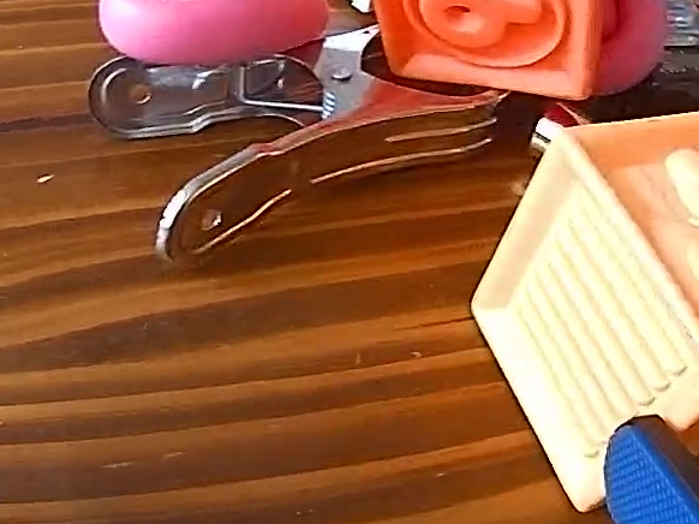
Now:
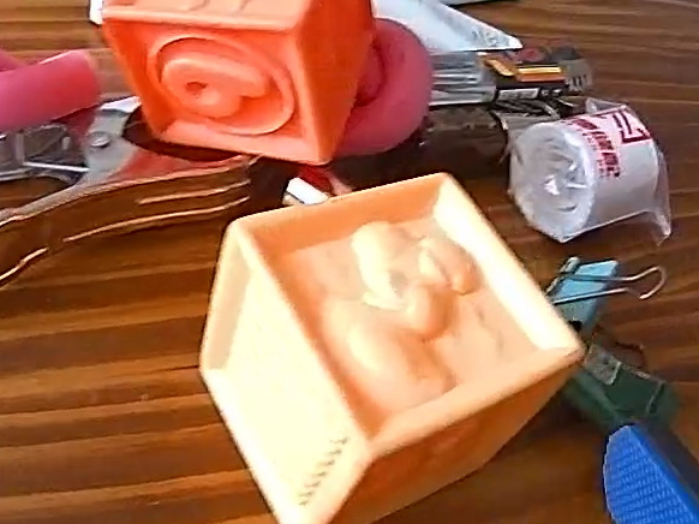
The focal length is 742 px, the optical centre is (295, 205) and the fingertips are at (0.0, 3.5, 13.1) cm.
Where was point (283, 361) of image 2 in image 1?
[609, 289]
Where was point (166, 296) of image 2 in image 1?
[419, 242]
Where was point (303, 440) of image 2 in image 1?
[620, 378]
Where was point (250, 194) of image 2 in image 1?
[495, 134]
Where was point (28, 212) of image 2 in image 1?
[278, 147]
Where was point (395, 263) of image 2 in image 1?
out of view
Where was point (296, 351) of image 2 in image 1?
[637, 273]
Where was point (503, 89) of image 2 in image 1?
out of view
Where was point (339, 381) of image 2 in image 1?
[689, 304]
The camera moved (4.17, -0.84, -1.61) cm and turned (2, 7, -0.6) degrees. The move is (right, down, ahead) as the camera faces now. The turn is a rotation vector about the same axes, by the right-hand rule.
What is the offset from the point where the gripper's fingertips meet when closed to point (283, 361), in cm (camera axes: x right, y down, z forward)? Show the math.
Same point in image 1: (609, 289)
Lens distortion: too large to triangulate
Estimated depth: about 13.4 cm
Right of the camera = (x - centre x) * depth / focal length = (283 - 295) * 13.4 / 742 = -0.2 cm
Down from the camera = (y - centre y) * depth / focal length = (361 - 205) * 13.4 / 742 = 2.8 cm
Offset = (right, down, depth) - fingertips = (-0.2, 2.8, 13.4) - (0.0, 3.5, 13.1) = (-0.2, -0.7, 0.3) cm
Between the fingers? yes
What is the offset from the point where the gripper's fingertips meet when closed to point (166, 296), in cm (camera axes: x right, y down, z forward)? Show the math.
Same point in image 1: (419, 242)
Lens distortion: small
Without the rotation = (419, 242) rotated by (-2, -7, 0.6) degrees = (327, 268)
Shift in x = 327 - 166 = 161 px
Pixels from centre = 327 - 295 = 32 px
Depth = (focal length * move right - pixels from centre * move ahead) / shift = (742 * 4.17 - 32 * (-1.61)) / 161 = (3094.14 - (-51.52)) / 161 = 3145.66 / 161 = 19.5 cm
Right of the camera = (x - centre x) * depth / focal length = (166 - 295) * 19.5 / 742 = -3.4 cm
Down from the camera = (y - centre y) * depth / focal length = (296 - 205) * 19.5 / 742 = 2.4 cm
Offset = (right, down, depth) - fingertips = (-3.4, 2.4, 19.5) - (0.0, 3.5, 13.1) = (-3.4, -1.1, 6.4) cm
Between the fingers? no
